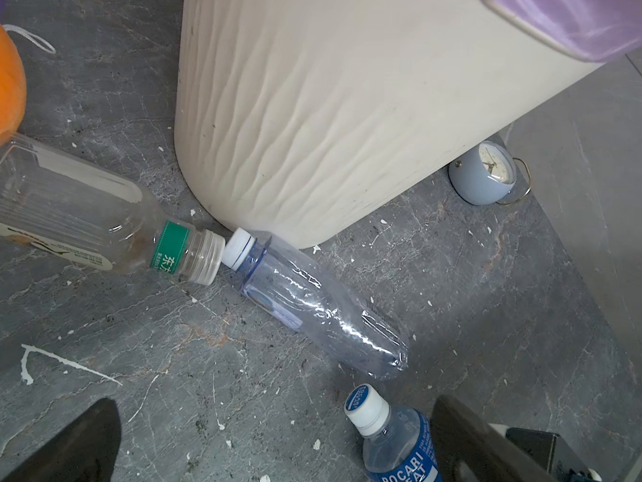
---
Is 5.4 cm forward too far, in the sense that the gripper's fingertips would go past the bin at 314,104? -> Nope.
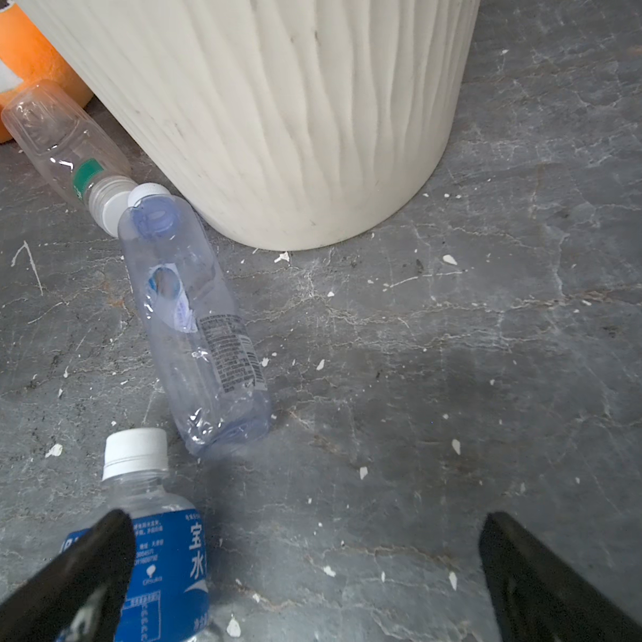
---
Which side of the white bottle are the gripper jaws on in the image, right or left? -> right
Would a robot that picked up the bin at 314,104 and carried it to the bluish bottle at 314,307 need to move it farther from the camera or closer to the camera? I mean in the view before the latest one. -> farther
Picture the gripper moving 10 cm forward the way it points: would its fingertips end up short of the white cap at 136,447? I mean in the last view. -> Nope.
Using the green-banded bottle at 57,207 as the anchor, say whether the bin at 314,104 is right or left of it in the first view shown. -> right
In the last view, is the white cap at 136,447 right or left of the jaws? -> left
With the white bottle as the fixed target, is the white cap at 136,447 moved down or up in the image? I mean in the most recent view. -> down
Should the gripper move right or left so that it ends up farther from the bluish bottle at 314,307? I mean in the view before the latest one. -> left
